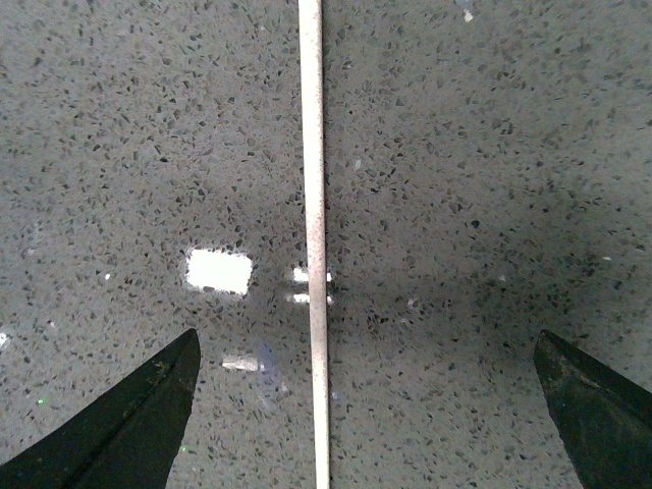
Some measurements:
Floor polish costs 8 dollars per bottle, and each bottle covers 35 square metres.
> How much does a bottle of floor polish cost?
A bottle of floor polish costs 8 dollars.
> Check: the point at pixel (314, 246) nearer than 10 centimeters to camera?
No
> Say the depth of the spot at (446, 214).
About 14.1 centimeters
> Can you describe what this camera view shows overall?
The view looks down at a dark grey, speckled surface with a thin pale strip running across it from top to bottom. Bright patches of reflected light show near the middle, and two black gripper fingers reach in from the lower corners.
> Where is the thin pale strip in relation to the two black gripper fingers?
Between them
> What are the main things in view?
Speckled grey surface, thin pale strip, two black gripper fingers
> Can you tell how far the spot at (307, 385) is from the camera?
About 15.5 centimeters
